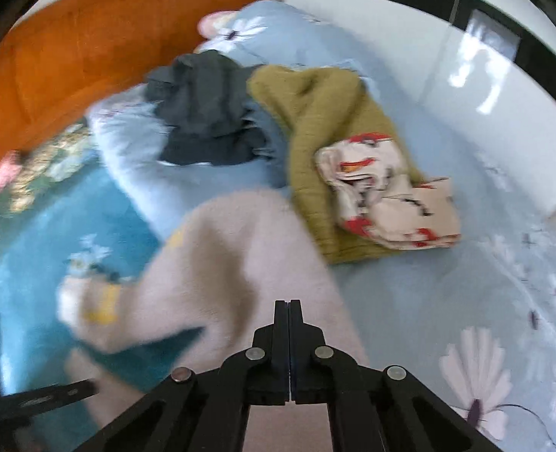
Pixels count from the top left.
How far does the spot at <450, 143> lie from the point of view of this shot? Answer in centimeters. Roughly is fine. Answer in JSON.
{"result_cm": 60}
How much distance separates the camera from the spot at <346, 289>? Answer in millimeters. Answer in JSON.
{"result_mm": 248}
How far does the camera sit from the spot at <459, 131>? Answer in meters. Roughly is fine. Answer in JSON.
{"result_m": 0.73}
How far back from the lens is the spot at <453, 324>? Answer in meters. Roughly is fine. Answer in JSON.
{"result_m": 0.21}
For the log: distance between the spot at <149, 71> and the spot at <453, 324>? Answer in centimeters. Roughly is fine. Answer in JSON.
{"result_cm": 124}
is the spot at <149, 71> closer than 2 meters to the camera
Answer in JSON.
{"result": true}
